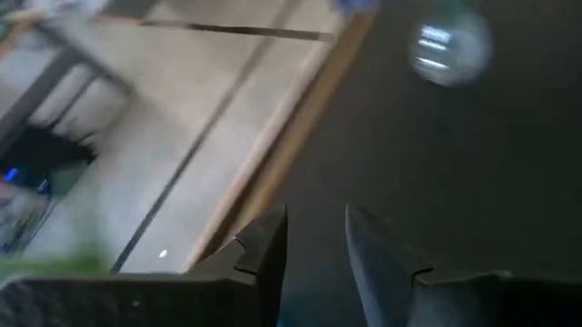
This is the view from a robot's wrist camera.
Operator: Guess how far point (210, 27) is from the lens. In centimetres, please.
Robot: 298.8 centimetres.
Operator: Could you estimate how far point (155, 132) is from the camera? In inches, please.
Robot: 101.3 inches.
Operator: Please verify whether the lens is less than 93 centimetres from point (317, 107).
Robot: Yes.
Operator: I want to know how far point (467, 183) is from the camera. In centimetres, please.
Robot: 33.6 centimetres.
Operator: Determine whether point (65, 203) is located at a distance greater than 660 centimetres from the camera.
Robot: No.
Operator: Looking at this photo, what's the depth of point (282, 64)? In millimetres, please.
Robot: 2238 millimetres.
